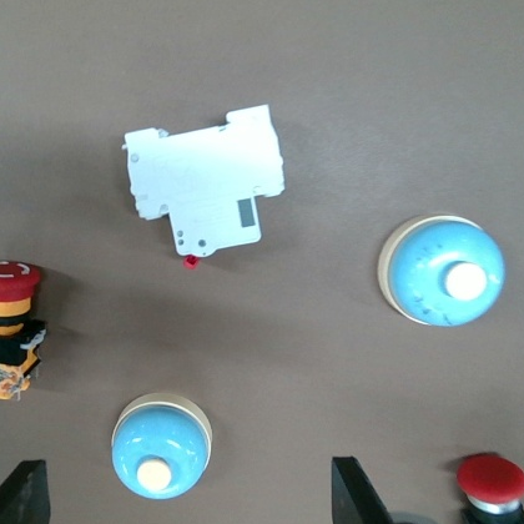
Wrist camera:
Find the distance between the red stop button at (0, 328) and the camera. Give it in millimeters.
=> 273 millimeters
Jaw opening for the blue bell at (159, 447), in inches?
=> 2.4 inches
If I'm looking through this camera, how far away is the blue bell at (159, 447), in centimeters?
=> 28.0 centimeters
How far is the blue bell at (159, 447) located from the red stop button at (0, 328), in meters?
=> 0.113 meters
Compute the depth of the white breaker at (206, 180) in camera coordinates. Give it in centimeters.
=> 24.4 centimeters
